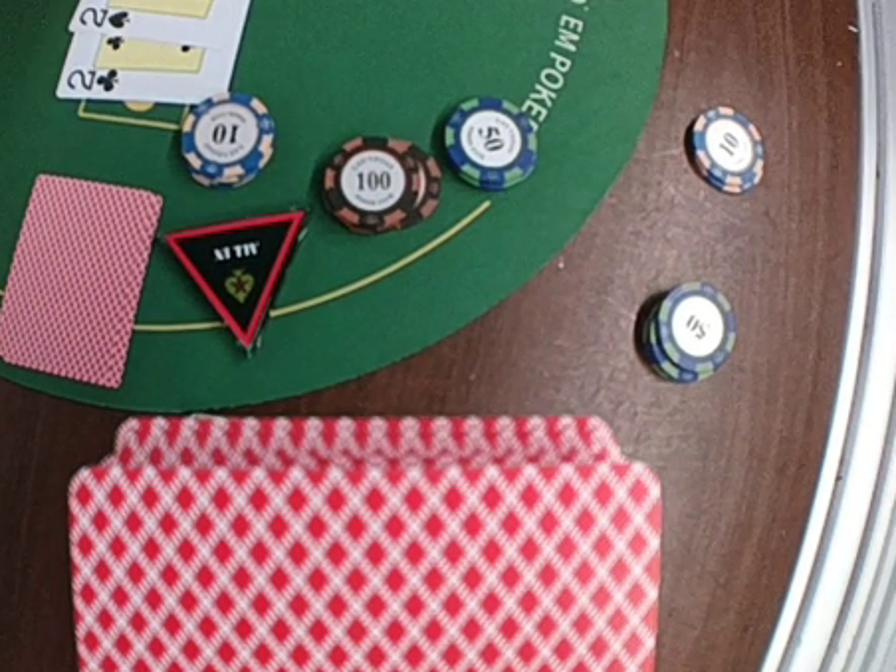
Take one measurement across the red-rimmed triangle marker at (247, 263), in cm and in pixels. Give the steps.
Physical span ≈ 5.1 cm
Opposite edges: (204, 296), (303, 223)
Apparent span = √((303 - 204)² + (296 - 223)²) = 123 px
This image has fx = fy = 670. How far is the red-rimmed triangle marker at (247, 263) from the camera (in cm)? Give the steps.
Distance = focal length · physical span / apparent span = 670 · 5.1 / 123 = 27.8 cm
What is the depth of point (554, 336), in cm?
27.9
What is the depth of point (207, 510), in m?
0.066
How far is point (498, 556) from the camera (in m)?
0.064
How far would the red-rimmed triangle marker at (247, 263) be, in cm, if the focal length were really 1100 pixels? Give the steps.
Distance = focal length · physical span / apparent span = 1100 · 5.1 / 123 = 45.6 cm
